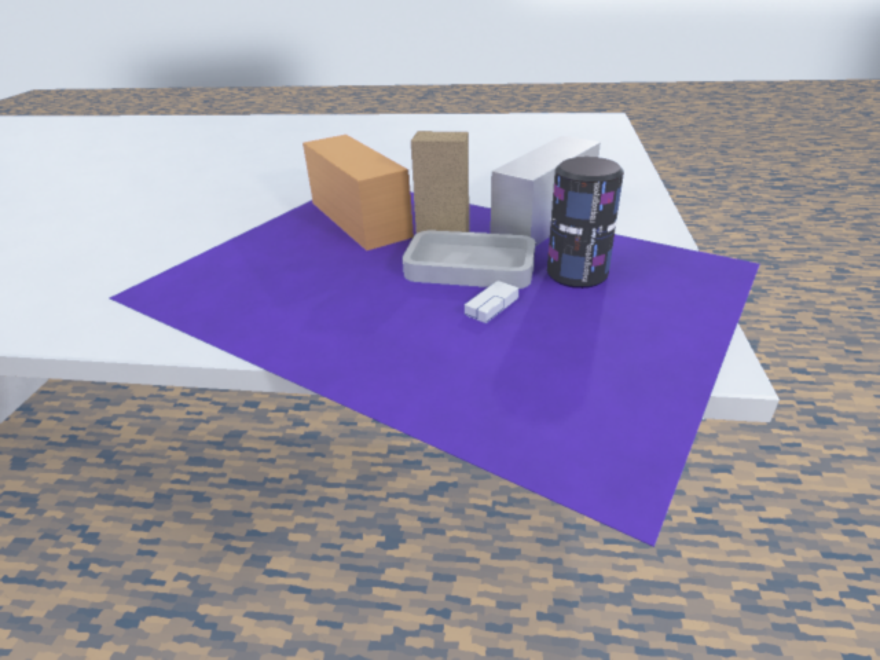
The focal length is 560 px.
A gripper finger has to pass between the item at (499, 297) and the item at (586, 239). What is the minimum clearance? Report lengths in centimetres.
5.0
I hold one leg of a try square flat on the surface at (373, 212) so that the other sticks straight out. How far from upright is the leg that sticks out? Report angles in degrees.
90
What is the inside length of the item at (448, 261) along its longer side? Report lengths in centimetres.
12.6
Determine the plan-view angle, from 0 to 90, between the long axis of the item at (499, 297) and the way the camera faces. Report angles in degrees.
40
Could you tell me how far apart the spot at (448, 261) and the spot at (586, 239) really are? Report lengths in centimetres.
15.8
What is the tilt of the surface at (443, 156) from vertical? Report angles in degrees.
0
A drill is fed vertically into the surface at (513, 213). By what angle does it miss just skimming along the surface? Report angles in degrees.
0
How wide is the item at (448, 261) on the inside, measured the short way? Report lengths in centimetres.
7.2
